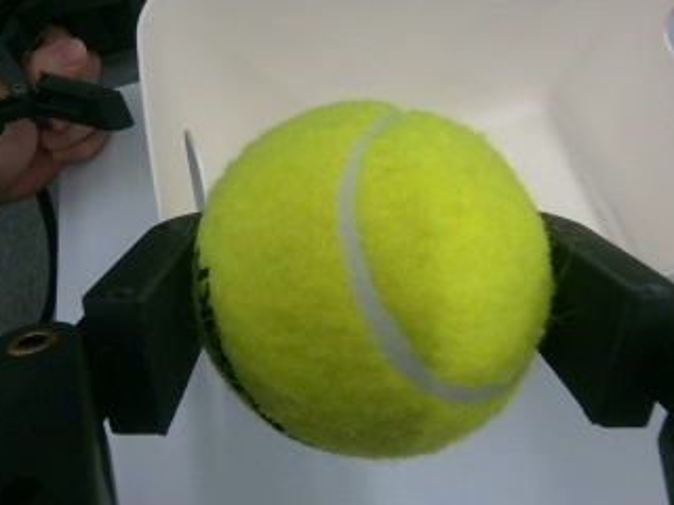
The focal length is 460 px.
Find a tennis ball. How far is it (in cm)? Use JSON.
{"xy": [375, 285], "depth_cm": 6.5}
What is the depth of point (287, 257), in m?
0.068
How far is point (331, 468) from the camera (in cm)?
24.9
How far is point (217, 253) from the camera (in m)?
0.076
